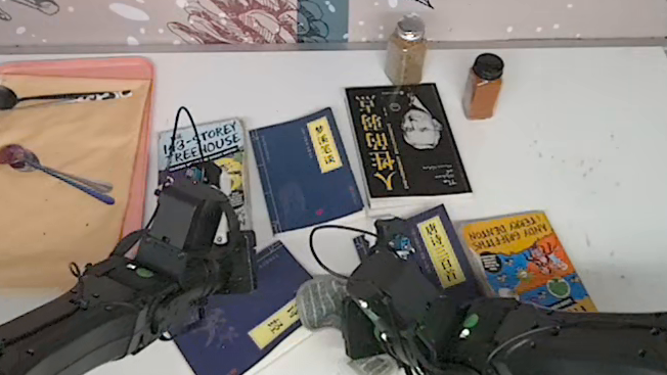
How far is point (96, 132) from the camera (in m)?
1.114
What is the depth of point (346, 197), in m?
1.025
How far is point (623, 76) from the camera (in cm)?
120.6
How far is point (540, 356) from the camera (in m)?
0.590
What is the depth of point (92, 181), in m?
1.062
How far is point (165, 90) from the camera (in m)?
1.188
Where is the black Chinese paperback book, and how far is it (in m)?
(407, 146), 1.085 m
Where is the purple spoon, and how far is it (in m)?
(14, 155), 1.085 m
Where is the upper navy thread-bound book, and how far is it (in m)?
(303, 163), 1.073 m
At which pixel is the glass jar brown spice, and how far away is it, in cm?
(408, 43), 112.0 cm
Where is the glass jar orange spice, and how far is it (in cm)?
(483, 86), 108.4 cm
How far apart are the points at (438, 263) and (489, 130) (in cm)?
25.3
